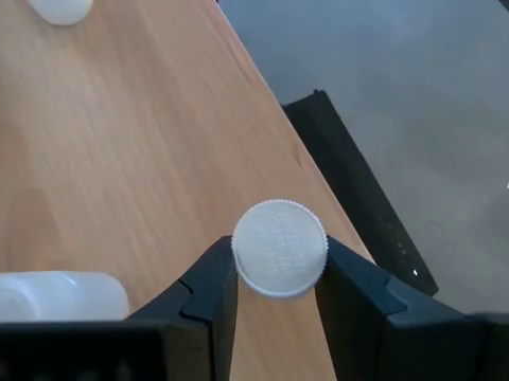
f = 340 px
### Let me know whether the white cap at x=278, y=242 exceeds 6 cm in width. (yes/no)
No

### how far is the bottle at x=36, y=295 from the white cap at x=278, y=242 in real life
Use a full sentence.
The white cap at x=278, y=242 and the bottle at x=36, y=295 are 7.0 cm apart.

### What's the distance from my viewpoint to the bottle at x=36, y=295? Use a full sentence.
The bottle at x=36, y=295 is at a depth of 9.6 cm.

